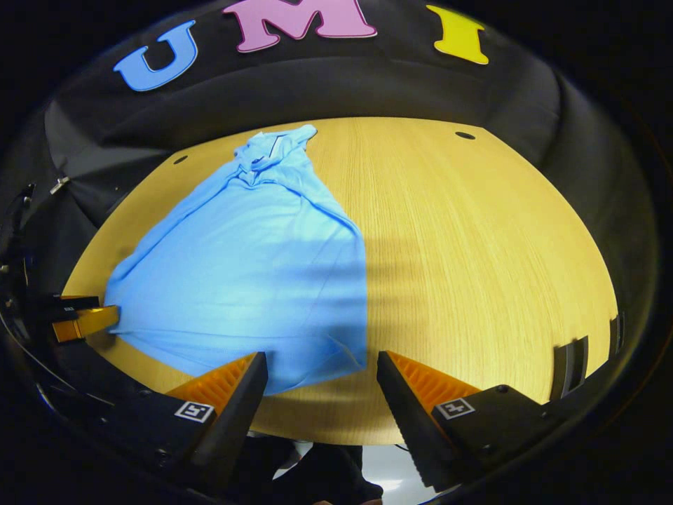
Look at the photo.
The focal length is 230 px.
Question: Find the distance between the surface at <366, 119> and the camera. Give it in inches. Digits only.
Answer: 21.0

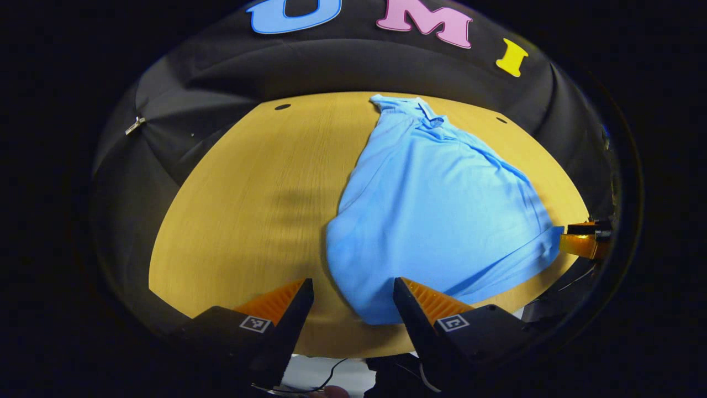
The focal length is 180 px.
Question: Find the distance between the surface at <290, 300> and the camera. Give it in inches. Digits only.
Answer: 4.0

